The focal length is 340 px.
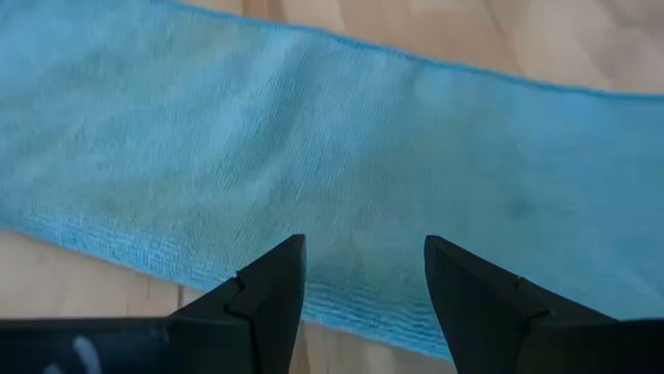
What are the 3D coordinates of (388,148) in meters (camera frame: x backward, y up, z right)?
(-0.159, 0.020, 0.025)

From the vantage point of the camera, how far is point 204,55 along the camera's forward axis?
0.183 meters

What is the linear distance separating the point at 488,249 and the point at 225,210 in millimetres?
109

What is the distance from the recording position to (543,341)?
0.054 meters

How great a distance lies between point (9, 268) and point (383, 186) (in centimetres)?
15.2

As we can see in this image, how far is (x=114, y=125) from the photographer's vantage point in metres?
0.156

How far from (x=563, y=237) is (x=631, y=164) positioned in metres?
0.057

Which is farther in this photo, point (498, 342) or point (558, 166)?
point (558, 166)

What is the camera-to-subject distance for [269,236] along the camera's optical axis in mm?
133

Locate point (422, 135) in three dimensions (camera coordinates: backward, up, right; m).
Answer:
(-0.163, 0.026, 0.043)

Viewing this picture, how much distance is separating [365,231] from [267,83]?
94mm

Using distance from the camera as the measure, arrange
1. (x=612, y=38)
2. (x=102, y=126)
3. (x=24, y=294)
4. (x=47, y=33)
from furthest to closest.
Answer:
(x=612, y=38) → (x=47, y=33) → (x=102, y=126) → (x=24, y=294)

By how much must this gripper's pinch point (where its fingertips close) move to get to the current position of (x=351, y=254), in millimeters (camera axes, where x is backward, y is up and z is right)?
(-21, -6, -4)

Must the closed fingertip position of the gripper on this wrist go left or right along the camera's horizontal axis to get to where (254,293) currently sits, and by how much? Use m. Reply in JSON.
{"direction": "left", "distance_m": 0.026}

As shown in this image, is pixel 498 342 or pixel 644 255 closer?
pixel 498 342

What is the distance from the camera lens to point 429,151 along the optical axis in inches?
6.25

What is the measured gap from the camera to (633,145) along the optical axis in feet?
0.532

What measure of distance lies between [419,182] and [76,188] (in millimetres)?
147

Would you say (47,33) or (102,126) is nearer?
(102,126)

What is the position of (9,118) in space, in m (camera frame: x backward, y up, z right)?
(-0.154, 0.033, -0.151)

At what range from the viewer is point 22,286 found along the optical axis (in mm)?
127

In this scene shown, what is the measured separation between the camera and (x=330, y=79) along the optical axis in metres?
0.175

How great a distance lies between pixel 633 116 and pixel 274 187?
182 mm

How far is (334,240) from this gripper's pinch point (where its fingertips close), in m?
0.025

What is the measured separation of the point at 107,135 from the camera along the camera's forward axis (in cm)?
15.3

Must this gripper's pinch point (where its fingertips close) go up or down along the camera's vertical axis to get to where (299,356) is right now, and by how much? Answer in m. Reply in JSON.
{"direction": "down", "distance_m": 0.040}

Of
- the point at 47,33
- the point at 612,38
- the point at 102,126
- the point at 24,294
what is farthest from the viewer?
the point at 612,38
